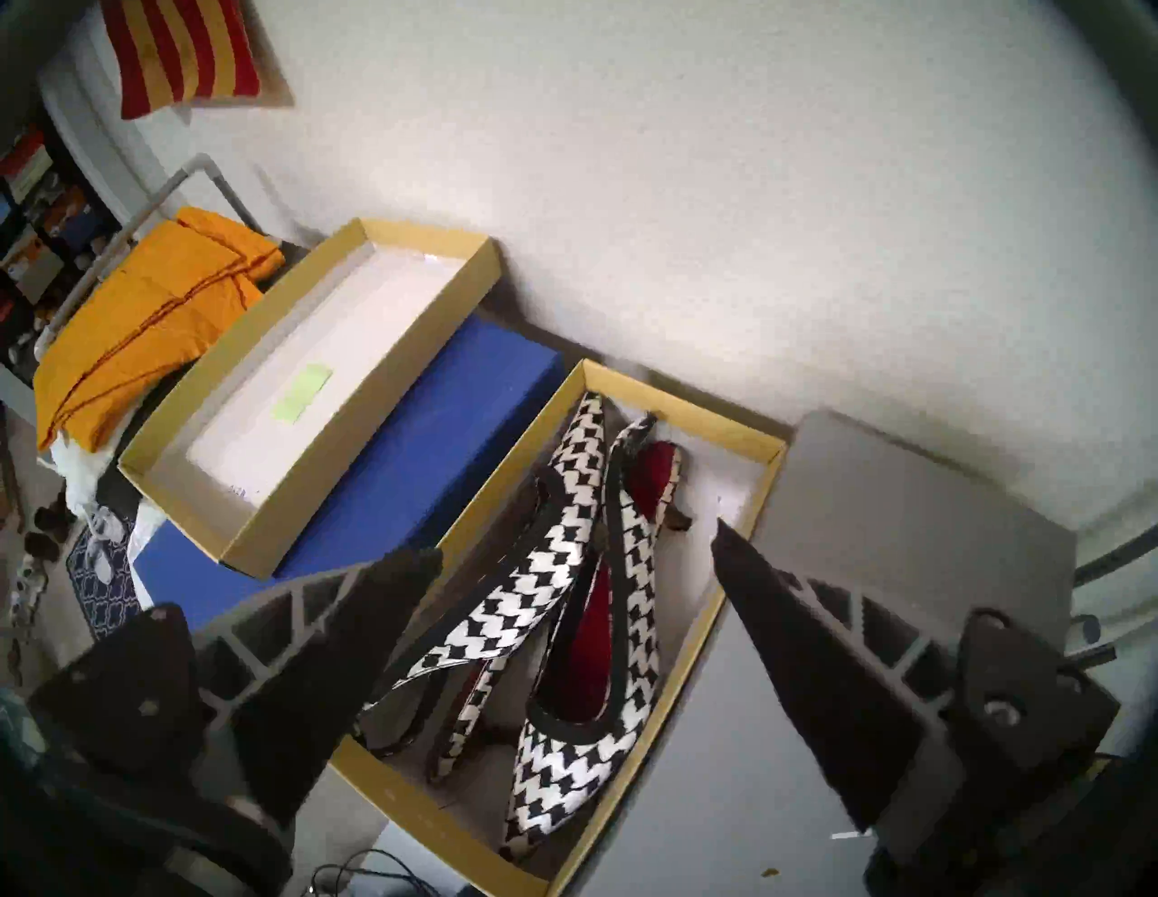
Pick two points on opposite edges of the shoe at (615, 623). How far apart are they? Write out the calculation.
Actual span ≈ 24.1 cm
Edges: (548, 833), (674, 444)
Span in pixels = √((674 − 548)² + (833 − 444)²) = 409 px
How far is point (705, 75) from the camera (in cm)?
17.0
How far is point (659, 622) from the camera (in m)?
0.28
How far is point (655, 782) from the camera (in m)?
0.16
